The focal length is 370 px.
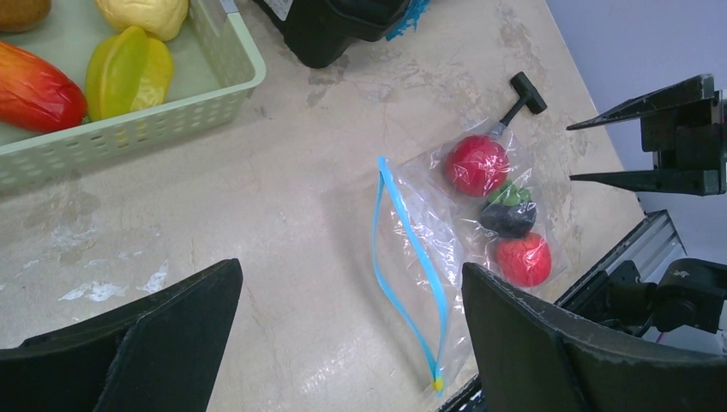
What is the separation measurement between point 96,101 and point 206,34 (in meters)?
0.119

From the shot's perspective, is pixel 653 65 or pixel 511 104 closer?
pixel 511 104

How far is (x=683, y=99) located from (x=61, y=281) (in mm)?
537

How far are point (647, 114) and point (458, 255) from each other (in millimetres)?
245

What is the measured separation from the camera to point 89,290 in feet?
0.934

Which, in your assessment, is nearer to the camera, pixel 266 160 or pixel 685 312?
pixel 266 160

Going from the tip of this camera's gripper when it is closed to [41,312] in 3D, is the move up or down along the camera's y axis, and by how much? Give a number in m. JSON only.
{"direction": "down", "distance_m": 0.053}

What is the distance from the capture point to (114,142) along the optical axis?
0.280m

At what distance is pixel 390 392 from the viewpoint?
0.382 meters

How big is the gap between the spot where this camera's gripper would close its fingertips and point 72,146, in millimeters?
232

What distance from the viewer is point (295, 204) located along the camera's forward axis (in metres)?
0.380

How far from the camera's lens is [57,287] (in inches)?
10.86

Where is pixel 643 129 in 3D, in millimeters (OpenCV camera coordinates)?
(299, -85, 397)

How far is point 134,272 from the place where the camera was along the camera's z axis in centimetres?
30.1

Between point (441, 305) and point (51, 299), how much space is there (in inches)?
12.64

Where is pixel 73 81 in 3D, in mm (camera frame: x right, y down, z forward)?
(-225, -96, 279)

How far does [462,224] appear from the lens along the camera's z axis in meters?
0.477

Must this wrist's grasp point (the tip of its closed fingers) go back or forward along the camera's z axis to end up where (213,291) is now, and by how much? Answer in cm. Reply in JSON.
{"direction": "back", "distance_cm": 2.7}

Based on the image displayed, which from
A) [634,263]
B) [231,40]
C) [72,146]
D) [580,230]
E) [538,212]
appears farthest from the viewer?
[634,263]

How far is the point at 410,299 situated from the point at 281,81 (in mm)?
282

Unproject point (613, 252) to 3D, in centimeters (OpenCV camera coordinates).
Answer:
(41.8, 7.7, 62.5)

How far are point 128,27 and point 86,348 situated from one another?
1.090 ft

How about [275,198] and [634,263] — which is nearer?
[275,198]

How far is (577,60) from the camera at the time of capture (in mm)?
767

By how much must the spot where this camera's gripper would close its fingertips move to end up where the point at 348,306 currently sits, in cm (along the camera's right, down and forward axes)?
(-1.3, 7.8, 23.4)

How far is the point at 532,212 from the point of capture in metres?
0.459

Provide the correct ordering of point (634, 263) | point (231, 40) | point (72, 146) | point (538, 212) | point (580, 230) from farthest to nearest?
point (634, 263) > point (580, 230) > point (538, 212) > point (231, 40) > point (72, 146)
